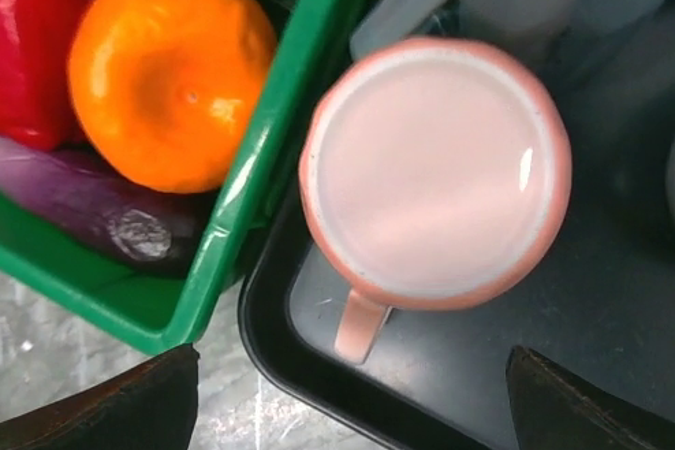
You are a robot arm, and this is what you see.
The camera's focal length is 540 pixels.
1. After mirroring the image left-to-right, which would appear higher, the red pepper near (0, 26) or the pink mug?
the red pepper
2. Suppose the pink mug gets packed so it sits right over the red pepper near (0, 26). In the photo, does the pink mug move left or right?
left
3. Which side of the red pepper near (0, 26), right or left, should a spoon go if it must sit between the red pepper near (0, 26) and the pink mug in the picture?
right
